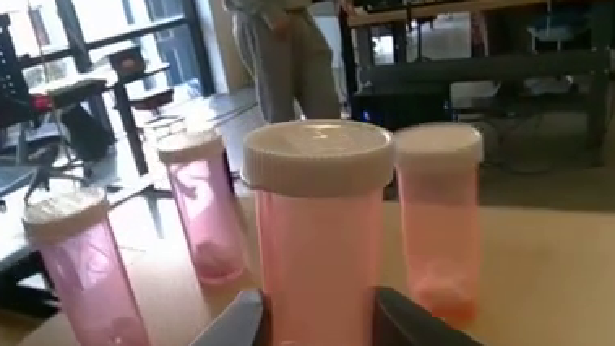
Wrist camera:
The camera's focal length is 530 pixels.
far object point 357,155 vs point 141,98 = point 141,98
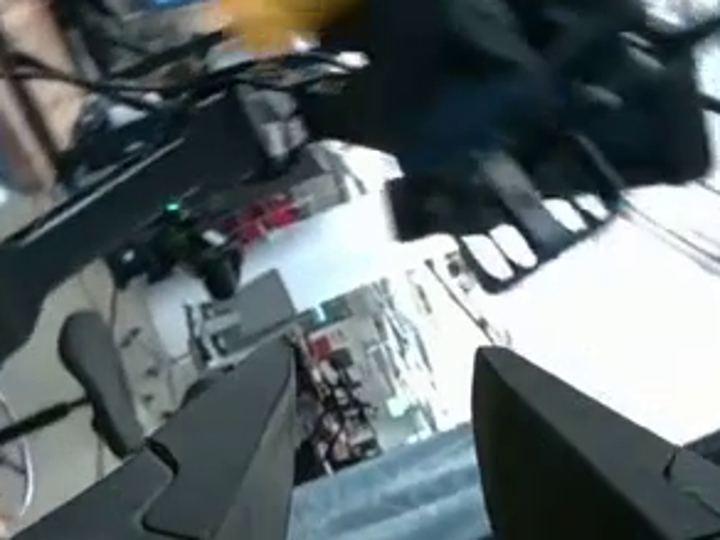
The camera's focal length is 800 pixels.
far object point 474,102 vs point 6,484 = point 6,484
